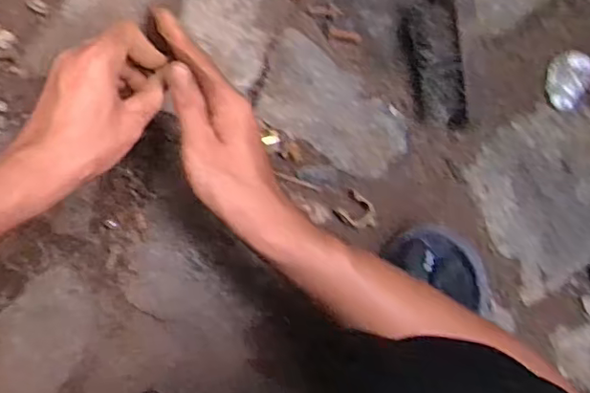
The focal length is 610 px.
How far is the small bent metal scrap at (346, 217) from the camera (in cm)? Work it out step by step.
Endpoints: (332, 209), (376, 225)
Actual size ≈ 4.5 cm
Apparent size = √((376 - 332)² + (225 - 209)²) = 47 px
Depth = focal length · actual size / apparent size = 610 · 4.5 / 47 = 58.4 cm
